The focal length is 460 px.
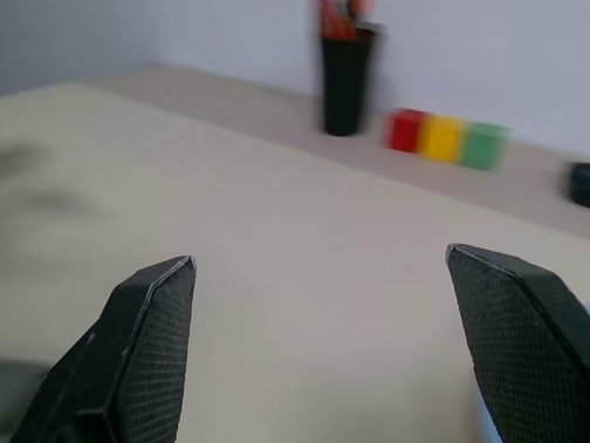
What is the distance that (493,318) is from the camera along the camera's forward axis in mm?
82

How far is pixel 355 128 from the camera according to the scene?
0.593 meters

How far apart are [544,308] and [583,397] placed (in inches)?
0.54

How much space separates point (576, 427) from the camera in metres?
0.061

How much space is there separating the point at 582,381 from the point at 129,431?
0.060m

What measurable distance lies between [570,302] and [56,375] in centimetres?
7.5

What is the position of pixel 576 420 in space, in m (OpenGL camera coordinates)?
(0.037, -0.026, -0.061)

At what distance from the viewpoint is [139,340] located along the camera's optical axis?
2.59 inches

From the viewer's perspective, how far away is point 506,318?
0.078 metres

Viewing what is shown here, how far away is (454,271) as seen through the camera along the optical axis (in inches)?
3.92

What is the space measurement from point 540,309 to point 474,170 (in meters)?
0.470

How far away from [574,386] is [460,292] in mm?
36

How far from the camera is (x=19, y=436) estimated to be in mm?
53

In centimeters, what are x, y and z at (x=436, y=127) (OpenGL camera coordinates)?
(15.5, 10.3, -51.9)

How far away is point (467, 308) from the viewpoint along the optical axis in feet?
0.308

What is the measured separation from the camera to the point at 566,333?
65 millimetres

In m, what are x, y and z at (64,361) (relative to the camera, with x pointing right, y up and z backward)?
(-0.032, -0.019, -0.062)
